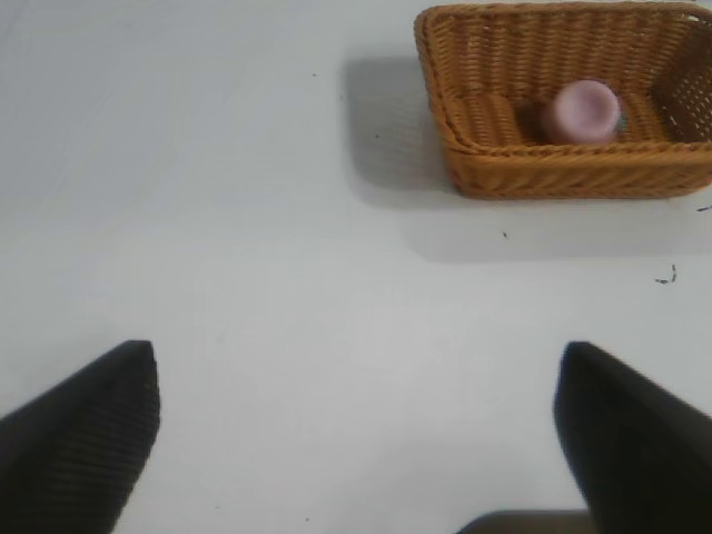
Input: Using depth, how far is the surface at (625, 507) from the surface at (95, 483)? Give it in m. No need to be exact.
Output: Close to 0.09 m.
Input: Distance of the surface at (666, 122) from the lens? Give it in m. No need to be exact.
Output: It's 0.54 m away.
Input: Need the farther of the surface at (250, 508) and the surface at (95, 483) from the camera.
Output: The surface at (250, 508) is farther.
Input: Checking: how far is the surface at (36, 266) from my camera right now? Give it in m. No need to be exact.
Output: It's about 0.45 m away.
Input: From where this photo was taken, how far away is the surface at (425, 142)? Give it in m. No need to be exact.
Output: Approximately 0.53 m.
